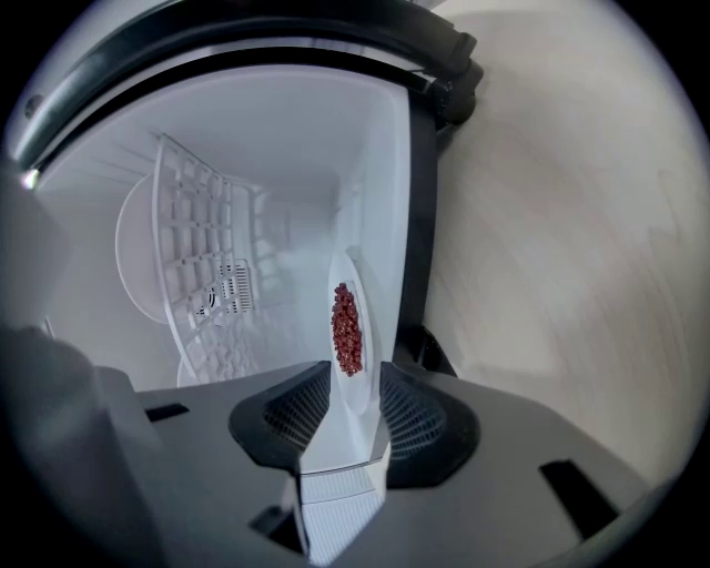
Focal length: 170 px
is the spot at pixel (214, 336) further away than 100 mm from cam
Yes.
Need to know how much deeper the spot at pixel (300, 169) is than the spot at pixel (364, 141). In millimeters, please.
69
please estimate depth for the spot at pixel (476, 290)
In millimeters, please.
94
